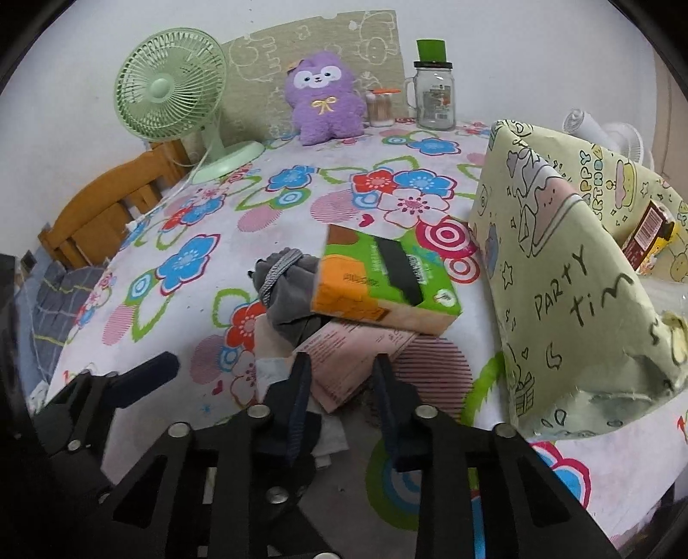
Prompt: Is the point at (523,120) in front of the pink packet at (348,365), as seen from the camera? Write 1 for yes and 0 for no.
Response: 0

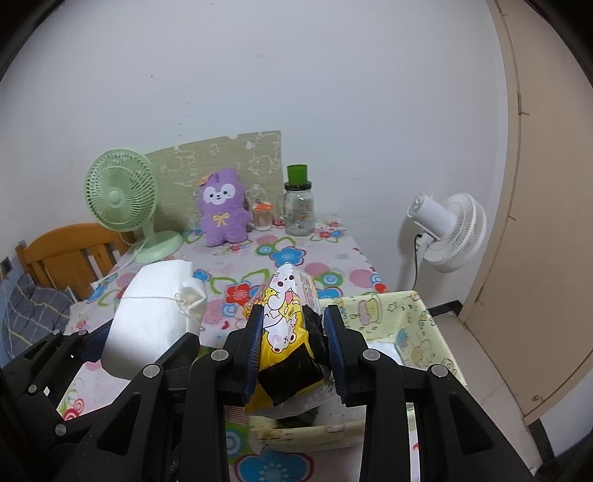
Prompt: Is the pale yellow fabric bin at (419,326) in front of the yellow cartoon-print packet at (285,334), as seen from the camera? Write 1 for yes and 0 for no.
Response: 0

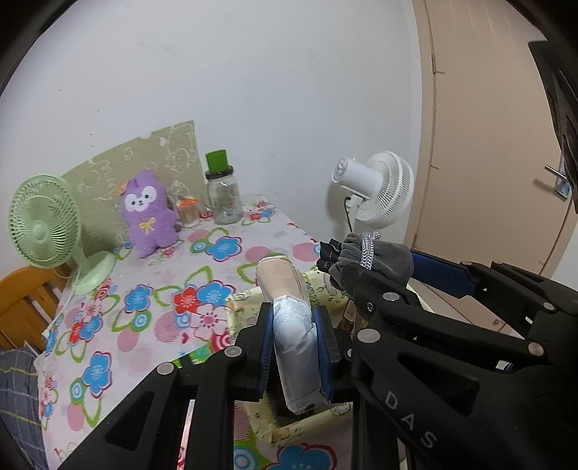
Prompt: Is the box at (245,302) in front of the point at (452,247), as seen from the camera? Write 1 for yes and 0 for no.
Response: 1

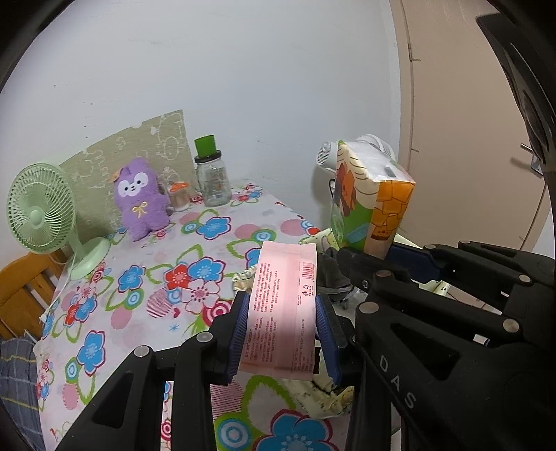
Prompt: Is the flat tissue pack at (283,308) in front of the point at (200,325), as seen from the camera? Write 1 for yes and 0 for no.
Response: 1

